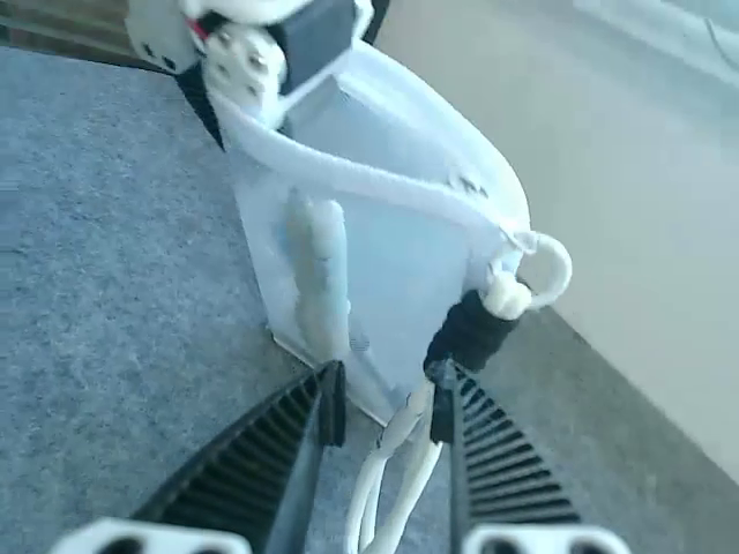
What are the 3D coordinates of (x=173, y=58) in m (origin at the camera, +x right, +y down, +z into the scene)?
(-0.065, -0.068, 0.162)

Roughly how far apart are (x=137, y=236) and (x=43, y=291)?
0.078 meters

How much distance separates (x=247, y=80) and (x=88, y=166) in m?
0.312

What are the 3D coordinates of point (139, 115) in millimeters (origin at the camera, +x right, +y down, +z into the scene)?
(-222, -147, 476)

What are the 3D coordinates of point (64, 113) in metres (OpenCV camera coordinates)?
(-0.262, -0.135, 0.429)

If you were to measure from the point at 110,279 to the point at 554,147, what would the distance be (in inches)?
15.77

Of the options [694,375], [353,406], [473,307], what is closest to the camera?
[473,307]

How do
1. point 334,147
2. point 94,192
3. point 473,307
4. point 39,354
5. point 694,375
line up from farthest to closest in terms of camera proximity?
point 694,375
point 94,192
point 39,354
point 334,147
point 473,307

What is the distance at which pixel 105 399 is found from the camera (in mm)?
254

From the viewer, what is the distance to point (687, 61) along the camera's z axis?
1.290 feet

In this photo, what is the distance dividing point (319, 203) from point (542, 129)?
15.95 inches

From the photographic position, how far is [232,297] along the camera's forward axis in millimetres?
345

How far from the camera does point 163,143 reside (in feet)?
1.494

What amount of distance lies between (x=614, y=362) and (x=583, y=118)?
0.226 metres

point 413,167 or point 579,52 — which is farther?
point 579,52

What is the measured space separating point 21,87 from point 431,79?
1.339 ft

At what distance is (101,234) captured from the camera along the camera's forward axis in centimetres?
33.9

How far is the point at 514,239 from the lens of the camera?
0.139 metres

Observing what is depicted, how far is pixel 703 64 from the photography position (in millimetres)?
383

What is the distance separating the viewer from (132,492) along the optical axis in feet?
0.742

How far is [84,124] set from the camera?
42.9 centimetres

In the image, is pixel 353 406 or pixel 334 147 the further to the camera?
pixel 353 406

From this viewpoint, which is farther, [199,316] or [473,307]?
[199,316]
